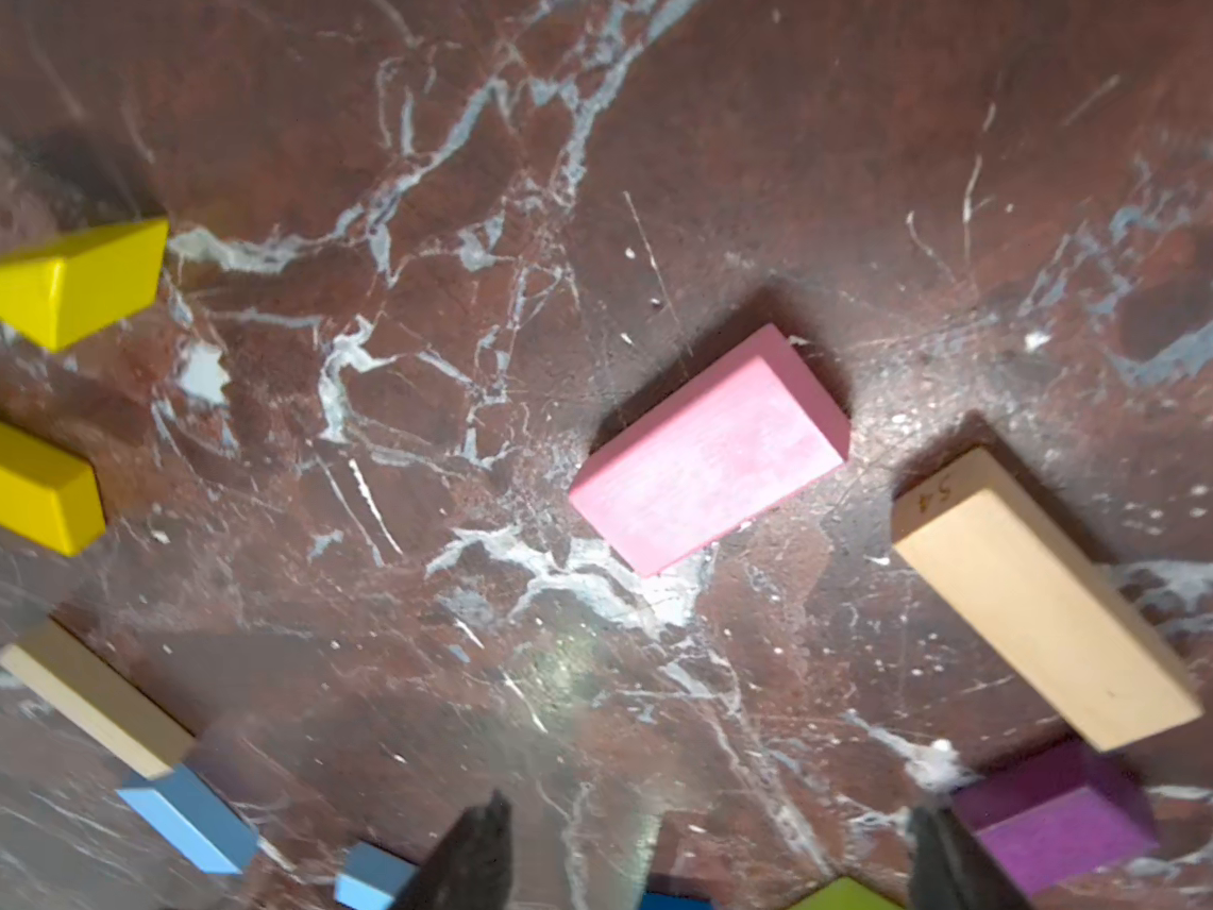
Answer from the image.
How long do you think the pink block seen at column 751, row 430 is? Measure in centimetres. Answer: 6.2 centimetres
The pink block seen at column 751, row 430 less wide than 2 centimetres? Return a boolean. Answer: false
